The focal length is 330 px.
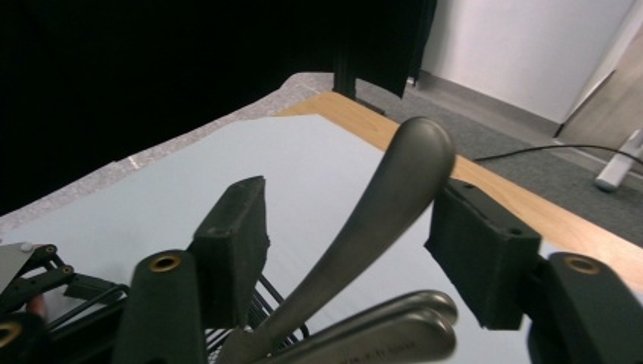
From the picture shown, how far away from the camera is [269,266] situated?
323 millimetres

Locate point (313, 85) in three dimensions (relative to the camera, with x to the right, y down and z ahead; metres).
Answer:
(-0.043, -0.537, 1.849)

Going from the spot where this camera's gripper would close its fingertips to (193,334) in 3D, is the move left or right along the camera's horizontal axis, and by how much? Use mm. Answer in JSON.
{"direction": "left", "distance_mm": 29}

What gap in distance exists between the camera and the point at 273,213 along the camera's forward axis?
37.2 cm

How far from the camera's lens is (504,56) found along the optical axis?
154.7cm

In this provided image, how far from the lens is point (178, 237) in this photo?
0.35m

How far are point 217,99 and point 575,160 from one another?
60.39 inches

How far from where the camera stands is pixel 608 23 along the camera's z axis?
123.0 cm

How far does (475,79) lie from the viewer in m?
1.70

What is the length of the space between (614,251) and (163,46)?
3.853 ft

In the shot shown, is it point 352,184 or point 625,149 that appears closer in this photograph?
point 352,184

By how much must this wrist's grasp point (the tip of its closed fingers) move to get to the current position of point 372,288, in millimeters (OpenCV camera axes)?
(39, 92, 191)

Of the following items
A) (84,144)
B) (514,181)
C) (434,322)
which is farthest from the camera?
(514,181)

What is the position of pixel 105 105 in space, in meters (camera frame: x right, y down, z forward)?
(-0.660, -0.233, 1.002)

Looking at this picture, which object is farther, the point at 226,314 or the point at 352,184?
the point at 352,184

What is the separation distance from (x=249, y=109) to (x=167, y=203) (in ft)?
4.66

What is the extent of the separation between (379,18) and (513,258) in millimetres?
1419

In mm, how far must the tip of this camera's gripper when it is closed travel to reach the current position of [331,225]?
250

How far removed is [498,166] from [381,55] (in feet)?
2.26

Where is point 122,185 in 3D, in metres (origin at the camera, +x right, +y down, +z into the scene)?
(-0.246, 0.005, 0.406)

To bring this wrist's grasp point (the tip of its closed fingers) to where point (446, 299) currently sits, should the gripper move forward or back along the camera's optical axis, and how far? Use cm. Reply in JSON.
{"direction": "back", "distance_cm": 2.5}

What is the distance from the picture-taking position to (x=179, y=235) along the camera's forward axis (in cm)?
35.0

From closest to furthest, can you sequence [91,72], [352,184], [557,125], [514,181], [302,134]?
1. [352,184]
2. [302,134]
3. [91,72]
4. [514,181]
5. [557,125]

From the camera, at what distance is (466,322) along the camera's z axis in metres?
0.28

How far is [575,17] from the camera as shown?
4.222ft

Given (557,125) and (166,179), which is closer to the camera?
(166,179)

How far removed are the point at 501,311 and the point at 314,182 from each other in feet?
1.10
